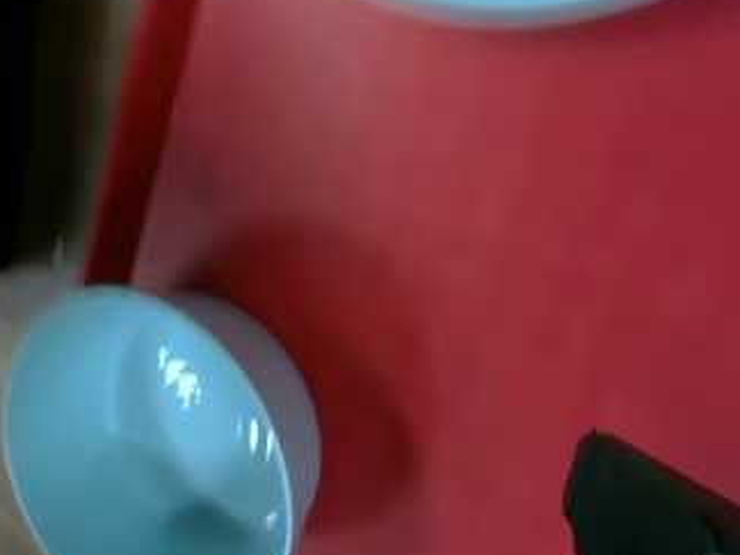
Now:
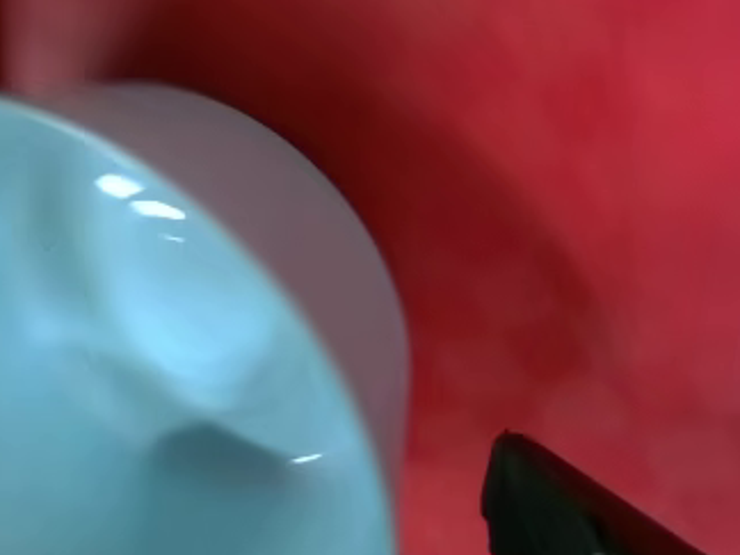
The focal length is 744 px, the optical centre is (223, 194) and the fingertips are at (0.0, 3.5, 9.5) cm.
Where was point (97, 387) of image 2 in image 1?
[140, 472]
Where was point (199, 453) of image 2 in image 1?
[196, 521]
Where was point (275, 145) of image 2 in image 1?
[271, 339]
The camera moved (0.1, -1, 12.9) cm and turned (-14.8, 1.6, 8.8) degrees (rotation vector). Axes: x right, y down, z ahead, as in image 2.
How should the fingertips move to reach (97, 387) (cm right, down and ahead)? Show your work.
In image 1: (140, 472)
Lens distortion: small
Corrected for the turn = (140, 472) rotated by (14.8, -1.6, -8.8) degrees = (151, 279)
Disparity in y = 279 - 387 = -108 px
Pixels from centre = 279 - 194 = 85 px
Depth = (focal length * move down - pixels from centre * move ahead) / disparity = (744 * (-1) - 85 * 12.9) / (-108) = (-744 - 1096.5) / (-108) = -1840.5 / (-108) = 17.0 cm
Right of the camera = (x - centre x) * depth / focal length = (97 - 223) * 17.0 / 744 = -2.9 cm
Down from the camera = (y - centre y) * depth / focal length = (387 - 194) * 17.0 / 744 = 4.4 cm
From the fingertips = (right, down, depth) - fingertips = (-2.9, 4.4, 17.0) - (0.0, 3.5, 9.5) = (-2.9, 0.9, 7.5) cm
Between the fingers? no
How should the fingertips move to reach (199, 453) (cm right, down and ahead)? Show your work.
In image 1: (196, 521)
Lens distortion: small
Corrected for the turn = (196, 521) rotated by (14.8, -1.6, -8.8) degrees = (210, 313)
Disparity in y = 313 - 453 = -140 px
Pixels from centre = 313 - 194 = 119 px
Depth = (focal length * move down - pixels from centre * move ahead) / disparity = (744 * (-1) - 119 * 12.9) / (-140) = (-744 - 1535.1) / (-140) = -2279.1 / (-140) = 16.3 cm
Right of the camera = (x - centre x) * depth / focal length = (199 - 223) * 16.3 / 744 = -0.5 cm
Down from the camera = (y - centre y) * depth / focal length = (453 - 194) * 16.3 / 744 = 5.7 cm
From the fingertips = (right, down, depth) - fingertips = (-0.5, 5.7, 16.3) - (0.0, 3.5, 9.5) = (-0.5, 2.2, 6.8) cm
Between the fingers? no
